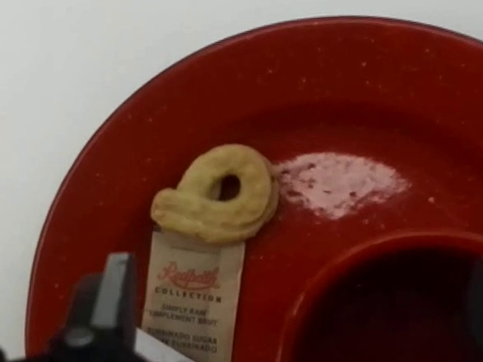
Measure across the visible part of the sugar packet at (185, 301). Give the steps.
True span: about 4.1 cm
Opposite edges: (146, 296), (237, 308)
Apparent span = sqrt((237 - 146)^2 + (308 - 296)^2) = 92 px
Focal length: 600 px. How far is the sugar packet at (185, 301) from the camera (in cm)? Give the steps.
Depth = focal length * true span / apparent span = 600 * 4.1 / 92 = 26.7 cm
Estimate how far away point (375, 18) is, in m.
0.24
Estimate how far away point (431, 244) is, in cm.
17.9
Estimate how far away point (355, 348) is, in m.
0.26
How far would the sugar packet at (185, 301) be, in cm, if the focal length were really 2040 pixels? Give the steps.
Depth = focal length * true span / apparent span = 2040 * 4.1 / 92 = 90.9 cm
